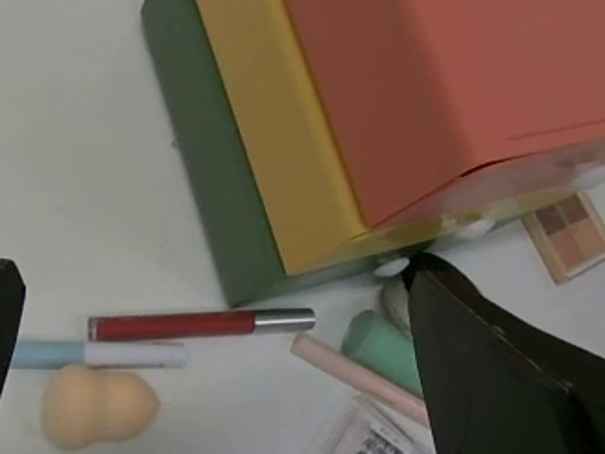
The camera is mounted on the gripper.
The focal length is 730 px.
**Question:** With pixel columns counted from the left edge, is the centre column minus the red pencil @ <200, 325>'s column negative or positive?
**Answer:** positive

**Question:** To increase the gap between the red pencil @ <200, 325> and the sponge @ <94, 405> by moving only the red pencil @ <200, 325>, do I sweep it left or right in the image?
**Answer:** right

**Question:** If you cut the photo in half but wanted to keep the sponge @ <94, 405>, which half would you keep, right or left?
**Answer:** left

